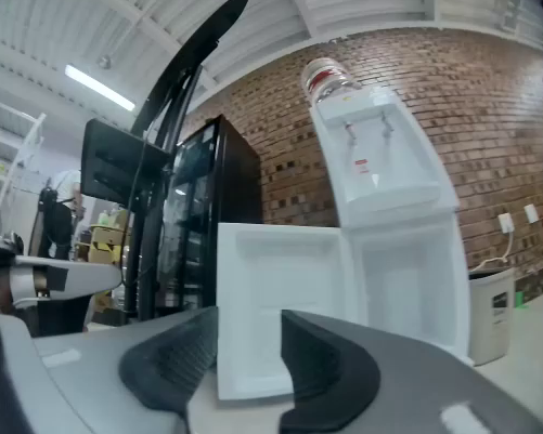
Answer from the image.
Prompt: Where in the image can you see a door? It may not be in the frame, in which case answer 'skip'.
Response: column 280, row 285

Prompt: Of the surface at column 183, row 96 and the surface at column 300, row 263, which lies nearer to the camera?
Response: That would be the surface at column 300, row 263.

